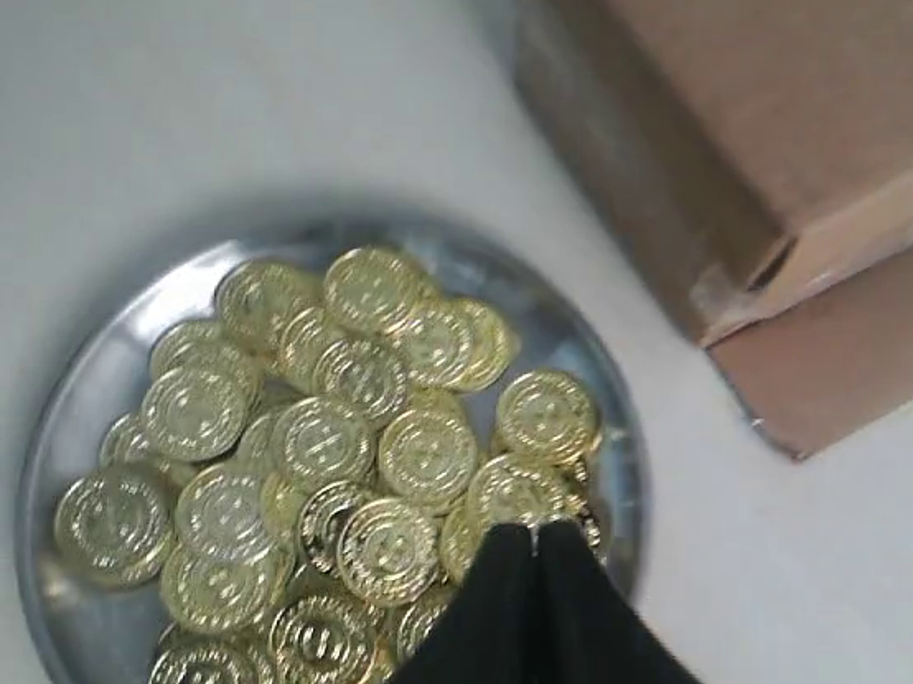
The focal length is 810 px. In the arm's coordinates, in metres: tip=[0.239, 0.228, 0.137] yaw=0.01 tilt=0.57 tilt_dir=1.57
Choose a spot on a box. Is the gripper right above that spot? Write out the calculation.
Box: pixel (767, 144)
Going straight down, the gripper lands at: (514, 556)
Offset right in the image: about 0.059 m
Offset up in the image: about 0.104 m
Image right, in the arm's axes = (cos(yaw), sin(yaw)) = (cos(0.01), sin(0.01)) = (1.000, 0.010)
Image up, in the arm's axes = (-sin(yaw), cos(yaw)) = (-0.010, 1.000)
Move = offset right * image right + offset up * image up = 0.059 * (1.000, 0.010) + 0.104 * (-0.010, 1.000) = (0.058, 0.105) m
Goal = tip + move = (0.239, 0.228) + (0.058, 0.105) = (0.297, 0.333) m
Distance to move = sqrt(0.058^2 + 0.105^2) = 0.120 m
Lined up (within 0.02 m)? 0.120 >= 0.02, so no
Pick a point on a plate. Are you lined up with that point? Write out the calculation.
Plate: pixel (93, 637)
Going straight down, the gripper lands at: (514, 556)
Offset right in the image: about -0.131 m
Offset up in the image: about -0.026 m
Image right, in the arm's axes = (cos(yaw), sin(yaw)) = (cos(0.01), sin(0.01)) = (1.000, 0.010)
Image up, in the arm's axes = (-sin(yaw), cos(yaw)) = (-0.010, 1.000)
Move = offset right * image right + offset up * image up = -0.131 * (1.000, 0.010) + (-0.026) * (-0.010, 1.000) = (-0.131, -0.027) m
Goal = tip + move = (0.239, 0.228) + (-0.131, -0.027) = (0.108, 0.201) m
Distance to move = sqrt((-0.131)^2 + (-0.027)^2) = 0.134 m
Lined up (within 0.02 m)? 0.134 >= 0.02, so no
